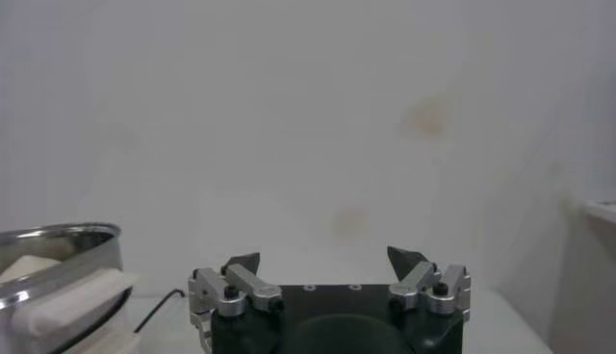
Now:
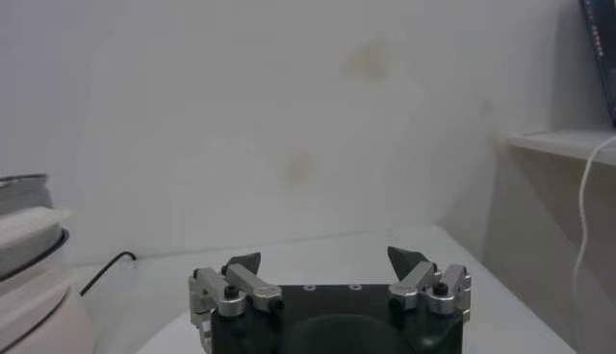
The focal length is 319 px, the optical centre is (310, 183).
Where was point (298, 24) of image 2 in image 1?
[358, 84]
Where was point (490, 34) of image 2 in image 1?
[563, 96]
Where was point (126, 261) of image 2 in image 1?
[176, 298]
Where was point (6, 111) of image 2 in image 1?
[91, 153]
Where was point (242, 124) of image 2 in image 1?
[296, 177]
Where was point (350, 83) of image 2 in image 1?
[407, 141]
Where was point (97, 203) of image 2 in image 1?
[156, 241]
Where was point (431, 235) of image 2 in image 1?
[489, 306]
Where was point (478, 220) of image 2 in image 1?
[544, 293]
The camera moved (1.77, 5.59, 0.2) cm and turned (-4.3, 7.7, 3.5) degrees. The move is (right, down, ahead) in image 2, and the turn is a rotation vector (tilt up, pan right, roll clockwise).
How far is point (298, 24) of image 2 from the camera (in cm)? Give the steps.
Match in image 1: (358, 84)
Lens distortion: small
With the camera's turn undone = (358, 84) rotated by (4.3, -7.7, -3.5) degrees = (309, 57)
Disparity in y = 57 − 24 = 33 px
Pixels from centre = 57 − 183 = -126 px
Depth = (focal length × move down − pixels from centre × move ahead) / disparity = (319 × 5.59 − (-126) × 0.2) / 33 = (1783.21 − (-25.2)) / 33 = 1808.41 / 33 = 54.8 cm
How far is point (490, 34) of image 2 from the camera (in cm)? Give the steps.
Match in image 1: (563, 96)
Lens distortion: small
With the camera's turn undone = (563, 96) rotated by (4.3, -7.7, -3.5) degrees = (499, 66)
Disparity in y = 66 − 34 = 32 px
Pixels from centre = 66 − 183 = -117 px
Depth = (focal length × move down − pixels from centre × move ahead) / disparity = (319 × 5.59 − (-117) × 0.2) / 32 = (1783.21 − (-23.4)) / 32 = 1806.61 / 32 = 56.5 cm
